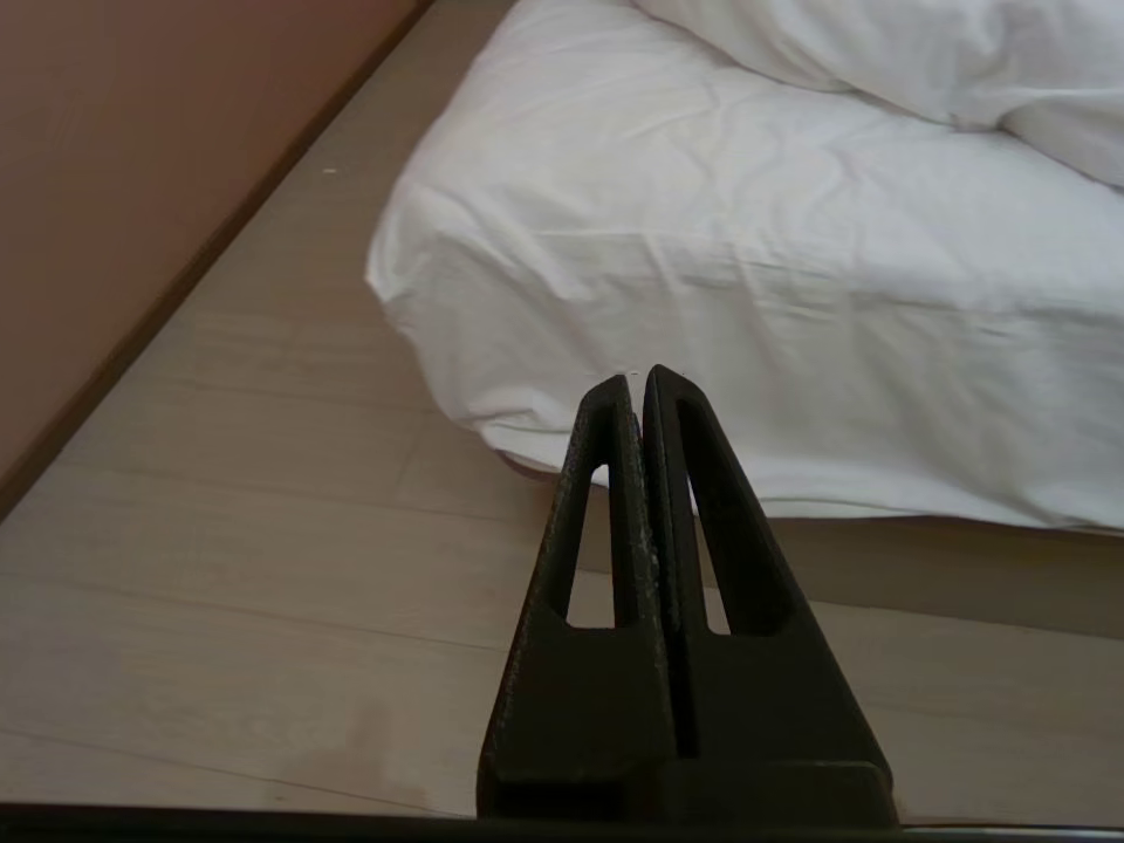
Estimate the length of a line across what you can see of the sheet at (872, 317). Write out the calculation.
True span ≈ 36.4 cm
Edge pixels: (804, 515), (940, 125)
Apparent span = √((940 − 804)² + (515 − 125)²) = 413 px
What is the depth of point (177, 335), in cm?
139.7
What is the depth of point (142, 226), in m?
1.360
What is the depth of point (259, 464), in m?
1.184
